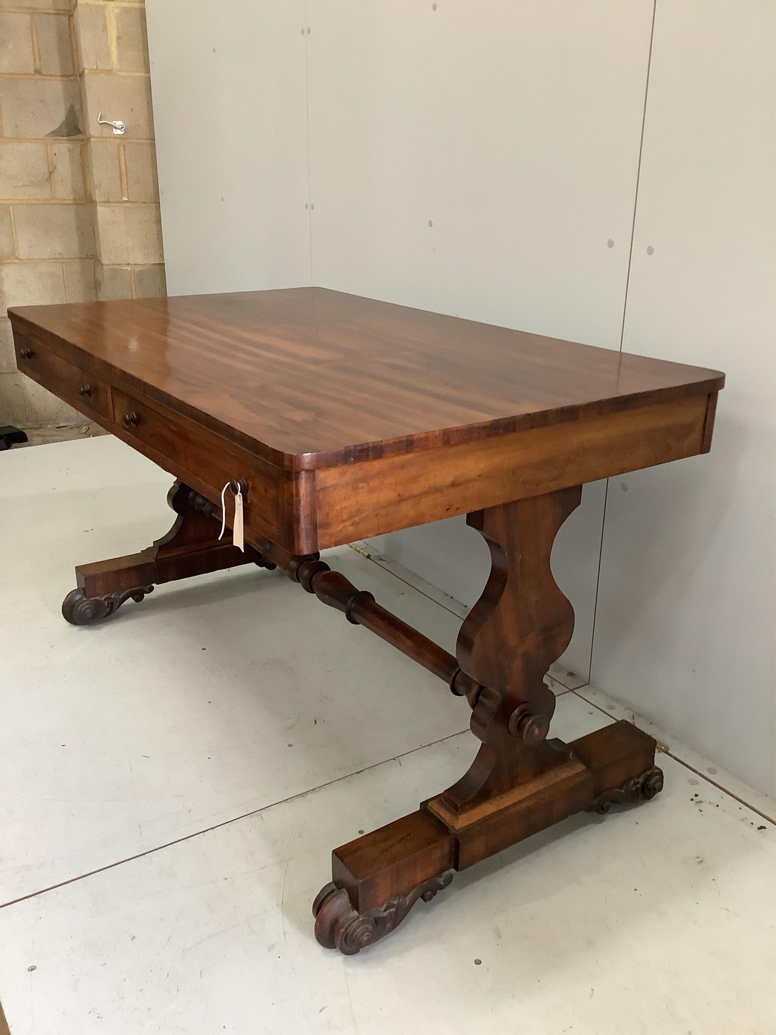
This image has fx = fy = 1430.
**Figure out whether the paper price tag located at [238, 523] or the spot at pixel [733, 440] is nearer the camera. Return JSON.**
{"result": "paper price tag located at [238, 523]"}

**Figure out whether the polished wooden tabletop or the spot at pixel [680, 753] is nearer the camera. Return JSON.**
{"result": "polished wooden tabletop"}

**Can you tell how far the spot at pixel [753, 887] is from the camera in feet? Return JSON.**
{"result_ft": 8.8}

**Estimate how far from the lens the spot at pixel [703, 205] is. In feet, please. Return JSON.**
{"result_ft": 9.2}

